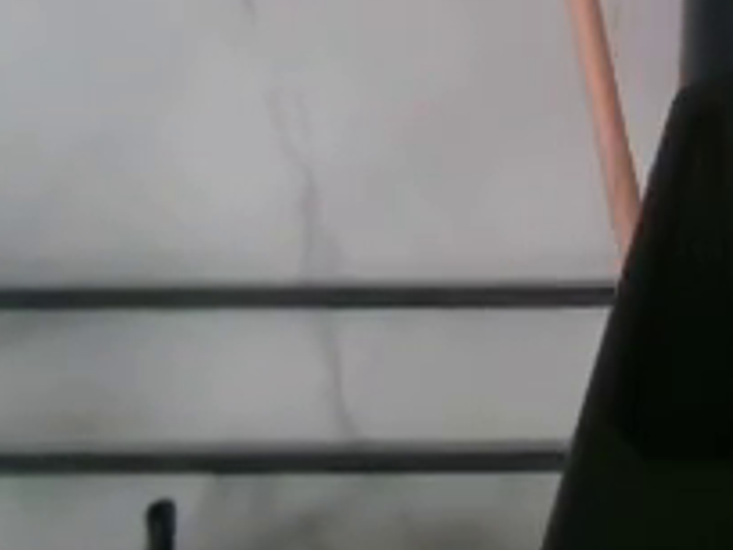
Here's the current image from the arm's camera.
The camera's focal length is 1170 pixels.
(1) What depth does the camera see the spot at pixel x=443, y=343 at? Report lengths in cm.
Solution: 108.7
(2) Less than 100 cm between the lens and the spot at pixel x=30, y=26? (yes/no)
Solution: no
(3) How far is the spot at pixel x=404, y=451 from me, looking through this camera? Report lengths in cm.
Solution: 107.1
